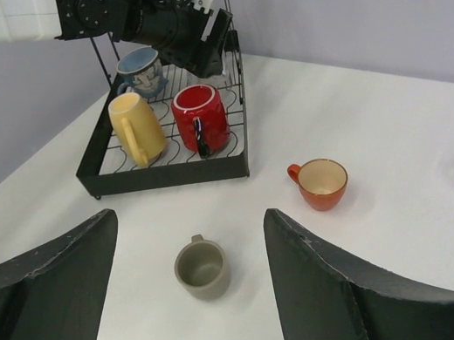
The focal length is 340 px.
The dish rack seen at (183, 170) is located 0.389 m from the end effector's fingertips.
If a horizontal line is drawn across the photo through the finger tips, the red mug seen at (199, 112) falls above it.
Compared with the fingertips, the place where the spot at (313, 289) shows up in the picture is lower.
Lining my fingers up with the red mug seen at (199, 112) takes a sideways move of 0.007 m right.
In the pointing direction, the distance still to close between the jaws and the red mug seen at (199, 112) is 0.332 m.
